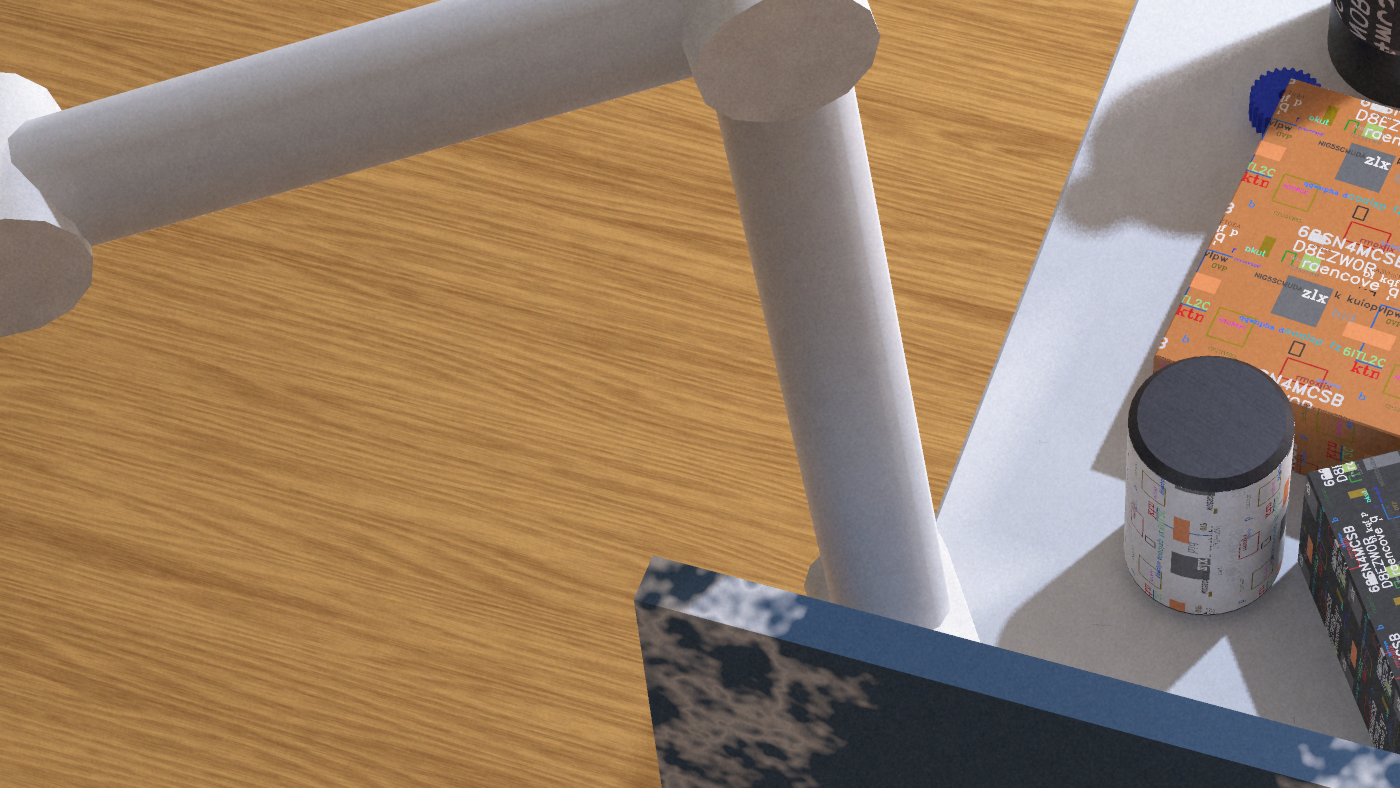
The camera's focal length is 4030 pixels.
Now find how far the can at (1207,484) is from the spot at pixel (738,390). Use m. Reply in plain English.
I get 1.00m.
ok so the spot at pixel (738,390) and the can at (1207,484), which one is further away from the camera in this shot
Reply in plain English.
The spot at pixel (738,390), by depth.
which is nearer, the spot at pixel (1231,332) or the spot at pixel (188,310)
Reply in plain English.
Going with the spot at pixel (1231,332).
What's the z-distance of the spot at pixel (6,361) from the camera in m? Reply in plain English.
Around 2.81m.
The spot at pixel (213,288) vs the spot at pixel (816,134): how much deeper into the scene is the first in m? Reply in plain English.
Roughly 1.51m farther from the camera.
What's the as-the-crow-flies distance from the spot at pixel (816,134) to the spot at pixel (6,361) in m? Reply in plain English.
It's about 1.57m.
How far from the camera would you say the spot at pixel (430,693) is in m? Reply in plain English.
Maybe 2.63m.
